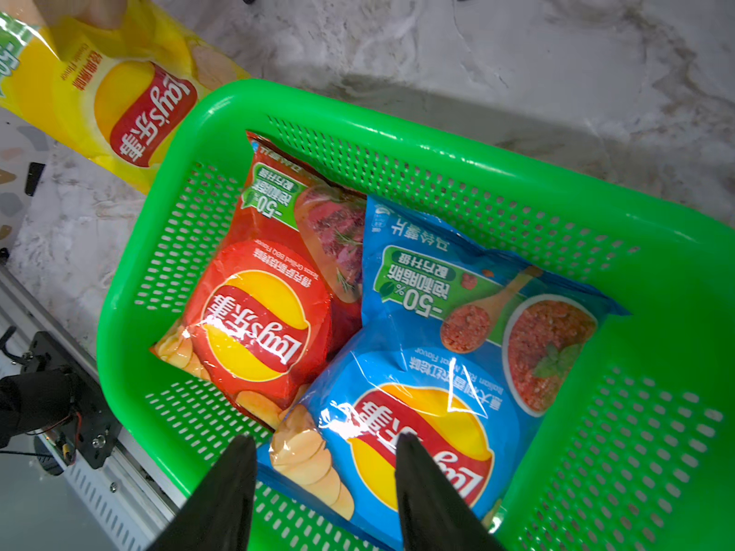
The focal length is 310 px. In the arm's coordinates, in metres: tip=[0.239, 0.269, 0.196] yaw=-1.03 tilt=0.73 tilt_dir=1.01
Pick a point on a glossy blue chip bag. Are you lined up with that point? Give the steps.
Glossy blue chip bag: pixel (453, 368)
Spot straight below the gripper: (387, 393)
Offset right in the image: about 0.037 m
Offset up in the image: about 0.014 m
Image right, in the arm's axes = (cos(yaw), sin(yaw)) = (cos(-1.03), sin(-1.03)) = (0.515, -0.857)
Image up, in the arm's axes = (-sin(yaw), cos(yaw)) = (0.857, 0.515)
Move = offset right * image right + offset up * image up = 0.037 * (0.515, -0.857) + 0.014 * (0.857, 0.515) = (0.031, -0.024) m
Goal = tip + move = (0.239, 0.269) + (0.031, -0.024) = (0.270, 0.245) m
Length of the move = sqrt(0.031^2 + (-0.024)^2) = 0.039 m
Lined up (within 0.02 m)? 0.039 >= 0.02, so no
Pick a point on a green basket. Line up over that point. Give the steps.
Green basket: pixel (646, 469)
Spot straight below the gripper: (387, 393)
Offset right in the image: about 0.124 m
Offset up in the image: about -0.030 m
Image right, in the arm's axes = (cos(yaw), sin(yaw)) = (cos(-1.03), sin(-1.03)) = (0.515, -0.857)
Image up, in the arm's axes = (-sin(yaw), cos(yaw)) = (0.857, 0.515)
Move = offset right * image right + offset up * image up = 0.124 * (0.515, -0.857) + (-0.030) * (0.857, 0.515) = (0.038, -0.122) m
Goal = tip + move = (0.239, 0.269) + (0.038, -0.122) = (0.277, 0.147) m
Length of the move = sqrt(0.038^2 + (-0.122)^2) = 0.128 m
Lined up to begin with (within 0.02 m)? 0.128 >= 0.02, so no
